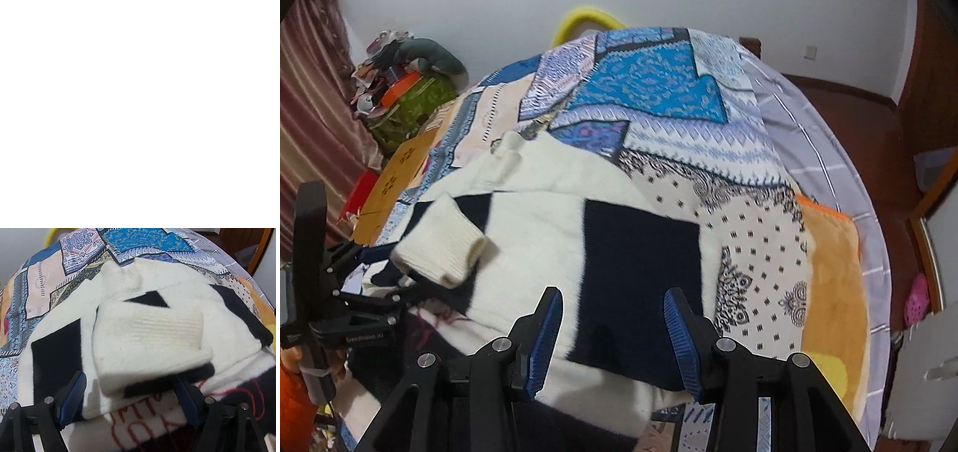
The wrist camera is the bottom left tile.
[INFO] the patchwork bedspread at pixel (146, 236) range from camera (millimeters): 387
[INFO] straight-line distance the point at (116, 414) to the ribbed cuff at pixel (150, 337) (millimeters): 88
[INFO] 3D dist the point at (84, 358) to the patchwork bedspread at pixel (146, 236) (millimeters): 473
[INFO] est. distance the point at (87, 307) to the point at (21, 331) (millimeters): 301
